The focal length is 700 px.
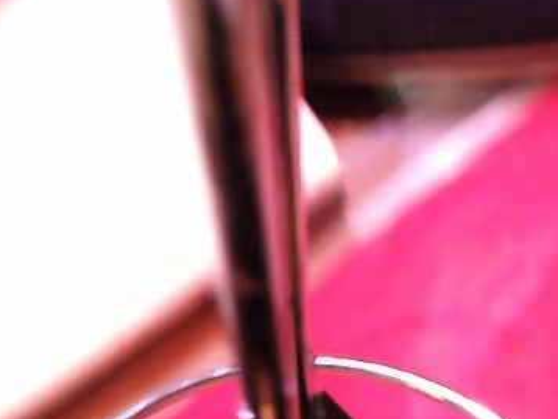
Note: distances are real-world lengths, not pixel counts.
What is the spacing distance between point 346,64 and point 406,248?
102 millimetres

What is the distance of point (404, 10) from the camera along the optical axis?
30.8 cm

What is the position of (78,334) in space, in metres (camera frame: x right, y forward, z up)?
(-0.079, 0.274, -0.049)

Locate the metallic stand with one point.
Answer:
[251, 192]

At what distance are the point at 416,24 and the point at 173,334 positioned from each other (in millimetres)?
172

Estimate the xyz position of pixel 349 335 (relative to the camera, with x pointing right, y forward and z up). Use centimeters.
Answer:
(2.7, 26.6, -4.8)

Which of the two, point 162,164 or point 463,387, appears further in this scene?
point 162,164

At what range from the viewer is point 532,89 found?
11.87 inches

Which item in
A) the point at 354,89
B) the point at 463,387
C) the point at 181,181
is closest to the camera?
the point at 463,387

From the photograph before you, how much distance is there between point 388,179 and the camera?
31.4cm

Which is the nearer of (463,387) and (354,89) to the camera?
(463,387)

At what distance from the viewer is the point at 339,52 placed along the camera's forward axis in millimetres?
335

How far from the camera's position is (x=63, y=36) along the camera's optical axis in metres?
0.316

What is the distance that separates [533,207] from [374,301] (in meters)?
0.068

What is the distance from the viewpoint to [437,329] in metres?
0.248

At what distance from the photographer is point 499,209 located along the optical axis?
269 millimetres

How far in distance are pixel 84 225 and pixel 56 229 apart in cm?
1.3

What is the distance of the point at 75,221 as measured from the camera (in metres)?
0.290
